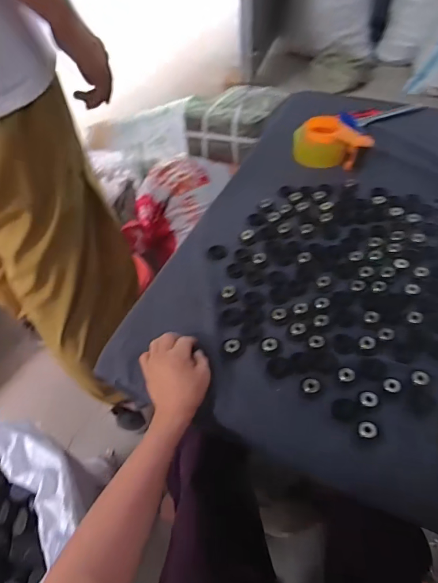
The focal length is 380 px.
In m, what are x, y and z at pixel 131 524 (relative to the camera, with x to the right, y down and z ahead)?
(-0.093, 0.246, 0.375)

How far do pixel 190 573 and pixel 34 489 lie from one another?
0.758 ft

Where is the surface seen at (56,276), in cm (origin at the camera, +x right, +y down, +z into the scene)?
(-28.2, -2.2, 68.5)

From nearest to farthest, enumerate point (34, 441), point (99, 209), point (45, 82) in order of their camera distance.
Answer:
point (34, 441) < point (45, 82) < point (99, 209)

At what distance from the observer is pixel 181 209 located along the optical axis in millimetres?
1164

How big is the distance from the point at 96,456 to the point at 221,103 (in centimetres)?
105.5

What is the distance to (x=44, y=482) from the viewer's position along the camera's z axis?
0.473m

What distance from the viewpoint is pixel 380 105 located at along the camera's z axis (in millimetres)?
993

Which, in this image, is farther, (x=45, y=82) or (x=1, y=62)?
(x=45, y=82)

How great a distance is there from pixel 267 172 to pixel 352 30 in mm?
2074

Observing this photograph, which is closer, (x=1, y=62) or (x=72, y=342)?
(x=1, y=62)

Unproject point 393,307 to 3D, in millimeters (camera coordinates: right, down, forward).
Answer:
(272, 26, 587)

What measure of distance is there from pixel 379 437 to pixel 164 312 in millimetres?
359

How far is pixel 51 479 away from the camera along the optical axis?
0.478 meters

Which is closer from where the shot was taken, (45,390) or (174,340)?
(174,340)

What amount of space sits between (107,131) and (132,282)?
94.9 cm

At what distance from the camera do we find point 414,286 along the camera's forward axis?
0.612 m

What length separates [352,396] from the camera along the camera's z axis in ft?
1.623

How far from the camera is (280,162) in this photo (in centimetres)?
89.5

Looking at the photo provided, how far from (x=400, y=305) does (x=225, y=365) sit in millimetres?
290

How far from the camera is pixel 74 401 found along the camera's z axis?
41.67 inches

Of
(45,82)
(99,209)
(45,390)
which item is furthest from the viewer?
(45,390)

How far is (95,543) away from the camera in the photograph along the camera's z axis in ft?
1.146
